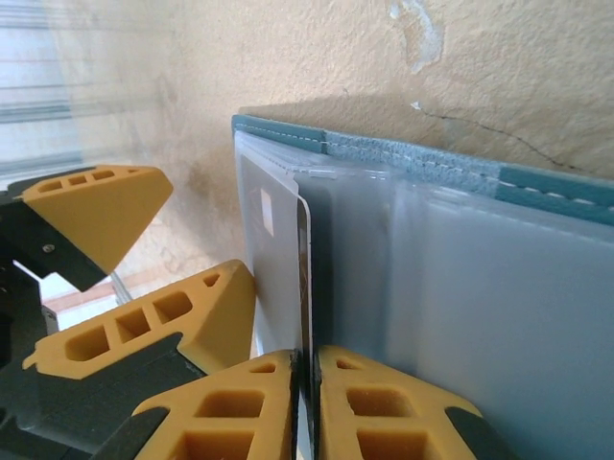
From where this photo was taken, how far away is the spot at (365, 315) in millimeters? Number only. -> 90
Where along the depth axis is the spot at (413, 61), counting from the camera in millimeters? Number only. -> 73
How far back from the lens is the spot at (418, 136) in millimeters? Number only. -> 77
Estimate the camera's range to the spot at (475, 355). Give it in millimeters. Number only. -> 66
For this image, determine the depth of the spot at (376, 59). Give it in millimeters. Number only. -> 80
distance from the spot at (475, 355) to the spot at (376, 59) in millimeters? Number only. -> 62
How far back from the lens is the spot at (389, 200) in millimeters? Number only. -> 77
